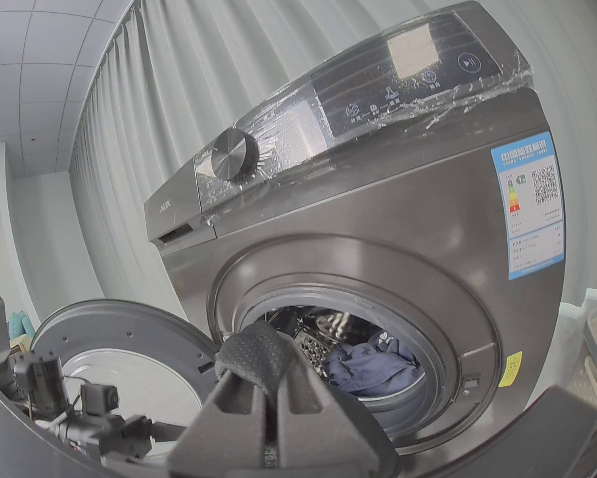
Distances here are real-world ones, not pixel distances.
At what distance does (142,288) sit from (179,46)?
193.0cm

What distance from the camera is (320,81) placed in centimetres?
16.0

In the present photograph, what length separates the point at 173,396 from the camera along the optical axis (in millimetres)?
286

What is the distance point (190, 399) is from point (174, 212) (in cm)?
35.1

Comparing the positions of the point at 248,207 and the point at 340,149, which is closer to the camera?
the point at 340,149

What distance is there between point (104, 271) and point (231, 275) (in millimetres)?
3164

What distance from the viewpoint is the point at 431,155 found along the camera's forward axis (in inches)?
5.61

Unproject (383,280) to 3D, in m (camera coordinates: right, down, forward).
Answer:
(0.086, 0.042, 0.203)

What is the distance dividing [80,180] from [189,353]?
371.9cm

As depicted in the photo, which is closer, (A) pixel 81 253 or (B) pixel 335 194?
(B) pixel 335 194

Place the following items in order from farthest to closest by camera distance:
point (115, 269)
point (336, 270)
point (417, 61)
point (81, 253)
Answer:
point (81, 253)
point (115, 269)
point (336, 270)
point (417, 61)

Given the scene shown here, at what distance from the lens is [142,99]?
3.036ft

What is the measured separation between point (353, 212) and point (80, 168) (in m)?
3.902

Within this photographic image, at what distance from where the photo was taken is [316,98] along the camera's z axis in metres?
0.164

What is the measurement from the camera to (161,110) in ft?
3.077

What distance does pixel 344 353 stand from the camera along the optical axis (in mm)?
482

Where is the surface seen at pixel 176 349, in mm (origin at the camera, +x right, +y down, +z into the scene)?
(-204, 198, 296)

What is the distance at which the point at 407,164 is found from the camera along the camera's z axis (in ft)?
0.501

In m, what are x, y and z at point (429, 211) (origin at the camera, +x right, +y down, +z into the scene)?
(0.109, -0.021, 0.158)

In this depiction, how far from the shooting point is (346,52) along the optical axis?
0.473 feet

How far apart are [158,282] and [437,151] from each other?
69.54 inches

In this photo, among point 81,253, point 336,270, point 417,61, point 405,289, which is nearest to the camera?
point 417,61

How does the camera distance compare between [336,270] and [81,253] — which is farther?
[81,253]
